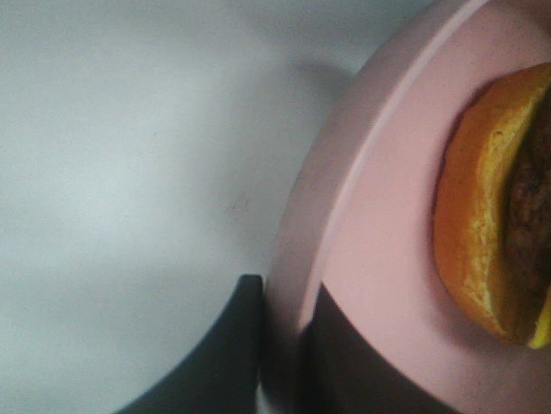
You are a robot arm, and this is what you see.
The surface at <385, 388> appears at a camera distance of 3 inches.
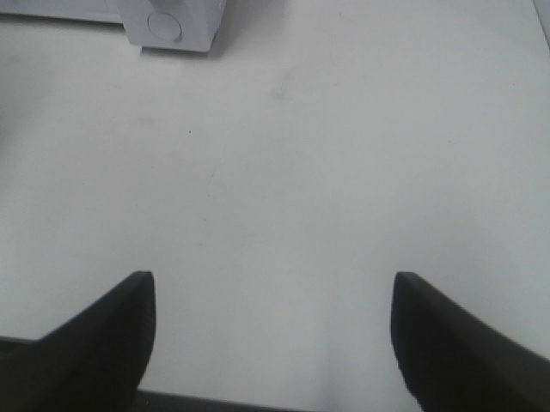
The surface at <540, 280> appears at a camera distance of 14 inches.
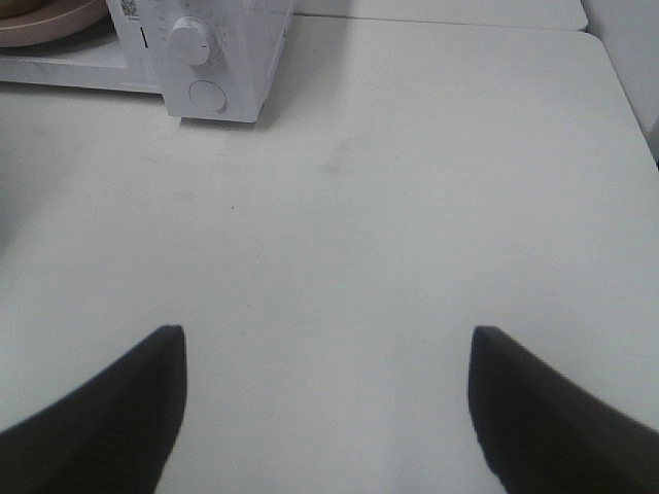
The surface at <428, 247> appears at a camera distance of 17 inches.
